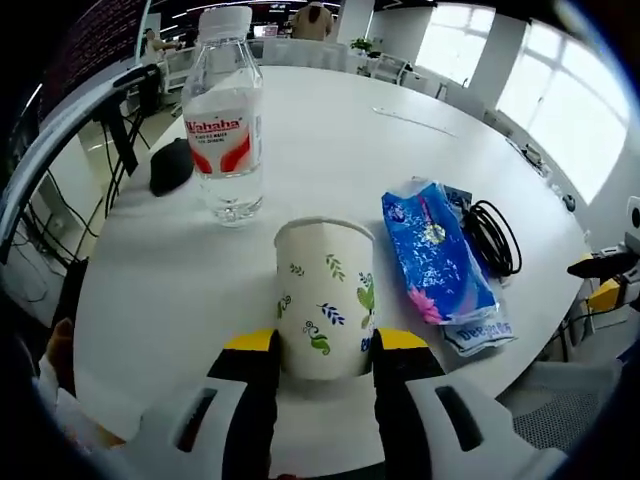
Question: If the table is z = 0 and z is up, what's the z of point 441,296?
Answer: 0.023 metres.

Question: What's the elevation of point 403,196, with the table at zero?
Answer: 0.032 metres.

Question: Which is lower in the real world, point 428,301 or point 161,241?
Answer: Point 161,241.

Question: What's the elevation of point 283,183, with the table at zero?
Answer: 0.000 metres.

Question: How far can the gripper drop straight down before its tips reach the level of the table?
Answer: 0.023 metres.

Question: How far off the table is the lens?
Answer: 0.152 metres.

